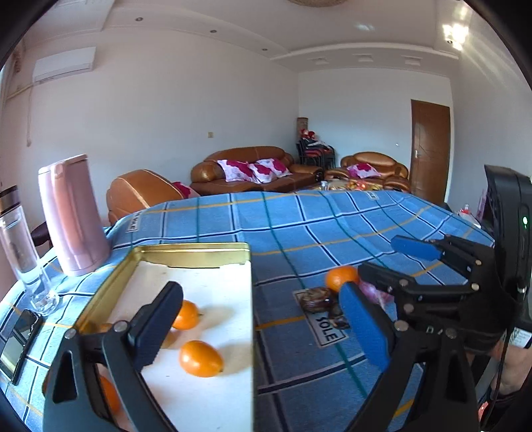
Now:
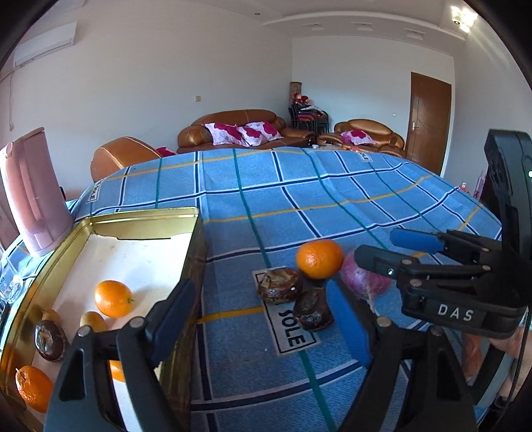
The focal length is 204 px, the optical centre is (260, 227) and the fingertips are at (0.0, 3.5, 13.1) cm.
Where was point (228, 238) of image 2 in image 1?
[268, 267]
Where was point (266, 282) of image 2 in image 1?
[307, 297]
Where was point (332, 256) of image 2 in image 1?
[353, 276]
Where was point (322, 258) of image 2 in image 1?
[346, 278]
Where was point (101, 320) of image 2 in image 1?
[170, 332]
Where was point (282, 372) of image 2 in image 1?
[324, 358]
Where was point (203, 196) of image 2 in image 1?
[240, 233]
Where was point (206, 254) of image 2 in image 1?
[253, 280]
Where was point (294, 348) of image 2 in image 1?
[330, 342]
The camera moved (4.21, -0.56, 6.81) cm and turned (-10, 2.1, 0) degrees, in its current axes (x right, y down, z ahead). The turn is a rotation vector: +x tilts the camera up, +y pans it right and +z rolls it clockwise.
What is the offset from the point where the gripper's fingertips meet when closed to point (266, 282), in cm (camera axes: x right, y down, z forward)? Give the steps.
In image 1: (307, 297)
Lens distortion: too large to triangulate
Depth ~ 17.3 cm
Right of the camera ~ 0.6 cm
Down from the camera ~ 4.9 cm
Offset = (right, down, depth) - fingertips = (0.6, 4.9, 17.3) - (0.0, 3.5, 13.1) = (0.6, 1.4, 4.2) cm
Between the fingers? no
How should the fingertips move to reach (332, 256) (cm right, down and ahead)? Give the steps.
In image 1: (353, 276)
Lens distortion: too large to triangulate
Depth ~ 18.0 cm
Right of the camera ~ 6.8 cm
Down from the camera ~ 2.7 cm
Offset = (right, down, depth) - fingertips = (6.8, 2.7, 18.0) - (0.0, 3.5, 13.1) = (6.8, -0.8, 4.9) cm
Between the fingers? no
